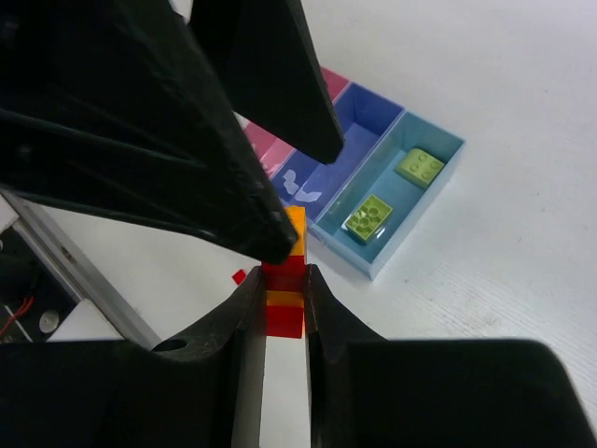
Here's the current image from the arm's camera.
Is pixel (480, 136) farther from the camera than pixel (165, 123)? (yes/no) yes
Estimate the camera's range to pixel (465, 21). About 19.9 inches from the camera.
How far apart are pixel (509, 345) and pixel (480, 136) in real space, point to point? approx 18.7 inches
Give the 3D distance separating pixel (14, 301) and pixel (313, 286). Straight line: 22.2 inches.
I'd like to know which is nearer the camera: pixel (14, 301) or pixel (313, 286). pixel (313, 286)
